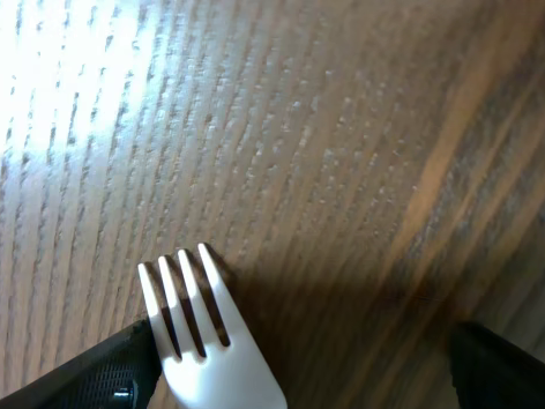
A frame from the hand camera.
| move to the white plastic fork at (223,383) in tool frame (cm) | left by 1.8, down by 0.7, back by 0.7 |
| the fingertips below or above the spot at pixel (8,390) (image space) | above |
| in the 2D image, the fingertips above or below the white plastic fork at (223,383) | above |
